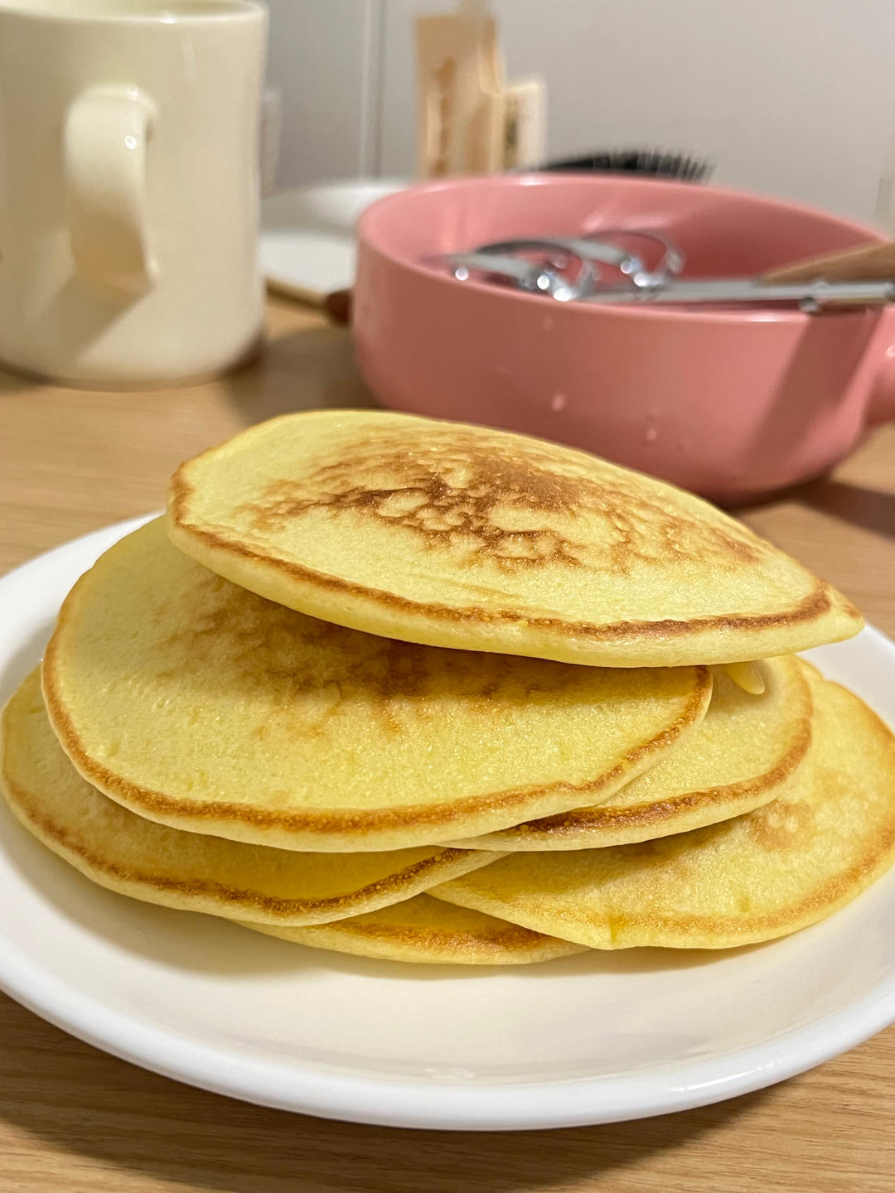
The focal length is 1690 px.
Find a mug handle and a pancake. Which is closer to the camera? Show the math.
Mug handle: at (108, 185), depth ≈ 43.0 cm
Pancake: at (493, 544), depth ≈ 31.6 cm
Compare the depths: 31.6 < 43.0
Closer: pancake
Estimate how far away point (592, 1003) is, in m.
0.295
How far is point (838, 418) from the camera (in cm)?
43.1
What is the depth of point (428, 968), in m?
0.300
